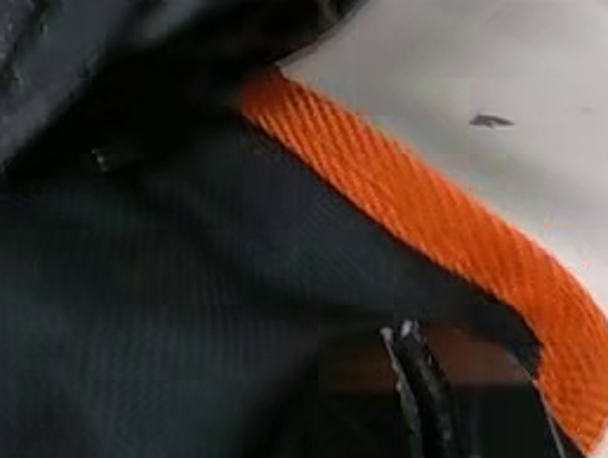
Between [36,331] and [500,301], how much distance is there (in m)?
0.053

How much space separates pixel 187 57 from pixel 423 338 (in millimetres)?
40

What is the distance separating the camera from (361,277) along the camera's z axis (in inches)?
4.28

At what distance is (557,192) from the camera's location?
14.1 cm

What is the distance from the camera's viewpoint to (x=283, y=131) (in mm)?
118

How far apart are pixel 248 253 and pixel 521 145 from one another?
5.7 cm

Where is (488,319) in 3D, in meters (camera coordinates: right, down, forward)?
(0.022, 0.011, 0.109)

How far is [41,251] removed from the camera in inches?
3.95

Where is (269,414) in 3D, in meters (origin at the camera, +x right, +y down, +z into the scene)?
(-0.003, 0.018, 0.092)

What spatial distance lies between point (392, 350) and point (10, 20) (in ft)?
0.172

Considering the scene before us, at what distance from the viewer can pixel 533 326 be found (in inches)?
4.30

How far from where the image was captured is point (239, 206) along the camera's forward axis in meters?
0.111

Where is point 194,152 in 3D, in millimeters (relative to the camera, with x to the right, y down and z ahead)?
(-13, -9, 114)

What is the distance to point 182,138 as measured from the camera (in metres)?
0.112

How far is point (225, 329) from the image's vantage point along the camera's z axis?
0.324 feet

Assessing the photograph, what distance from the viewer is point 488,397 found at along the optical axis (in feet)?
0.242
